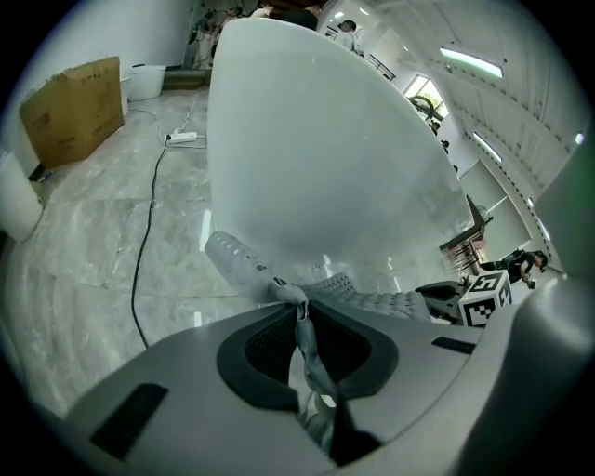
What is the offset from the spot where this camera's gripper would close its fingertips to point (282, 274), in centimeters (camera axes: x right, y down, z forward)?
(-7.4, 10.3, 41.8)

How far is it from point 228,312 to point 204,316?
7.5 centimetres

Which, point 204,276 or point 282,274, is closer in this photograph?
point 204,276

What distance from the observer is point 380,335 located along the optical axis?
0.06 m

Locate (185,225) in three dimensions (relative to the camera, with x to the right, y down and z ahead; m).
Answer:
(-0.445, -0.034, 0.461)

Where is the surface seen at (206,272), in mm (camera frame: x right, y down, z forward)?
(-314, 131, 418)

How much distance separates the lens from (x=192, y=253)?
1.405 feet

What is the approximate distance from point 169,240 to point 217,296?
0.28 m

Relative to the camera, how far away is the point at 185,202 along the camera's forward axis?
0.50 metres

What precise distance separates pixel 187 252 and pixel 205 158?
1.909 ft

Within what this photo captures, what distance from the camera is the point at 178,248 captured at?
1.349ft

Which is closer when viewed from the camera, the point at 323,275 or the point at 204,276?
the point at 204,276

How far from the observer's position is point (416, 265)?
3.253 ft

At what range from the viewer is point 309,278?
0.56 metres

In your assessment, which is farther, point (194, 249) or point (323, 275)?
point (323, 275)

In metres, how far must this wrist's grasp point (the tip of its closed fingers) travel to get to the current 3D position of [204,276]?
0.45

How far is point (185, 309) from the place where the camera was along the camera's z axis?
334mm

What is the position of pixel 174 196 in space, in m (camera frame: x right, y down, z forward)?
(-0.554, -0.167, 0.491)

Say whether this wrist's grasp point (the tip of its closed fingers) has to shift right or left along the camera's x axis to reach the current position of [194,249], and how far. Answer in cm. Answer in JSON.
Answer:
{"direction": "left", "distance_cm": 38.5}

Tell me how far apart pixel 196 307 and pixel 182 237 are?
258mm

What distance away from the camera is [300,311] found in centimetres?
10.0

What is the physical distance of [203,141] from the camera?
2.407ft

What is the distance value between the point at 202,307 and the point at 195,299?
32 millimetres

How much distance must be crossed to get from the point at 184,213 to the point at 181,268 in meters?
0.23
